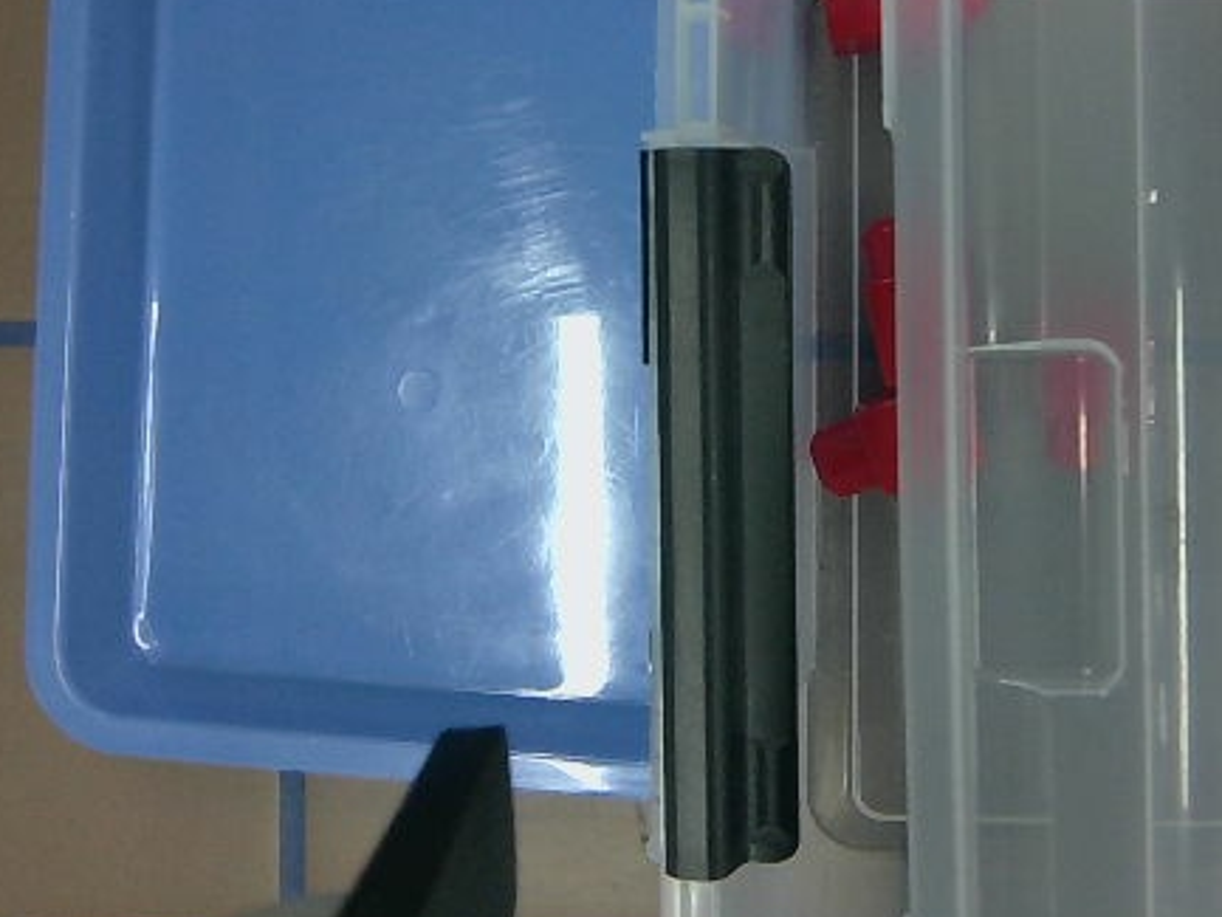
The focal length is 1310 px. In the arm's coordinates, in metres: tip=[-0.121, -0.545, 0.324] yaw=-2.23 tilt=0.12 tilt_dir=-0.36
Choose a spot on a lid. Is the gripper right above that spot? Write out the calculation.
Lid: at (345, 529)
Where the gripper would land: (874, 449)
Offset right in the image ~ -0.200 m
Offset up in the image ~ -0.033 m
Image right, in the arm's axes = (cos(yaw), sin(yaw)) = (cos(-2.23), sin(-2.23)) = (-0.612, -0.790)
Image up, in the arm's axes = (-sin(yaw), cos(yaw)) = (0.790, -0.612)
Move = offset right * image right + offset up * image up = -0.200 * (-0.612, -0.790) + (-0.033) * (0.790, -0.612) = (0.096, 0.178) m
Target = tip + move = (-0.121, -0.545) + (0.096, 0.178) = (-0.025, -0.367) m
Length of the move = sqrt(0.096**2 + 0.178**2) = 0.202 m
Lined up (within 0.02 m)? 0.202 >= 0.02, so no
